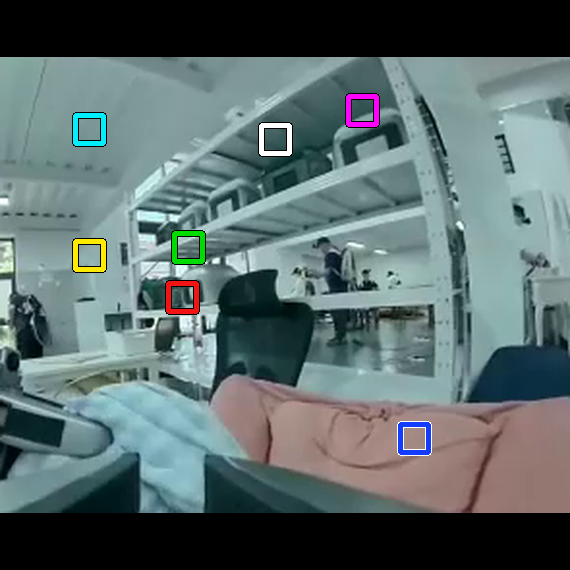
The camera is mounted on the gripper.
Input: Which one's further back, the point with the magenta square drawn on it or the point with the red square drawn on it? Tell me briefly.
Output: I'd go with the point with the red square drawn on it.
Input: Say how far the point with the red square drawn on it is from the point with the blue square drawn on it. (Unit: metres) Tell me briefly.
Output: Around 1.7 m.
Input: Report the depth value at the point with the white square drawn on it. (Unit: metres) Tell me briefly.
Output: Roughly 1.5 m from the viewpoint.
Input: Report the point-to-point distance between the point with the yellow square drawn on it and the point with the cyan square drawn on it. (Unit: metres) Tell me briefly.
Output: About 2.8 m, straight-line.
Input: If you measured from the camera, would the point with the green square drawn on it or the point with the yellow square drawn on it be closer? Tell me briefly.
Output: The closer one is the point with the green square drawn on it.
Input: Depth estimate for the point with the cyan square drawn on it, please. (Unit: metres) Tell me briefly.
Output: Maybe 2.3 m.
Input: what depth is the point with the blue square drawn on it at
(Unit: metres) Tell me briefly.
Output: Looks like 0.4 m.
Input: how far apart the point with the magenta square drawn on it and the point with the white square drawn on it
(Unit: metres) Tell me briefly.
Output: That's roughly 0.4 m.
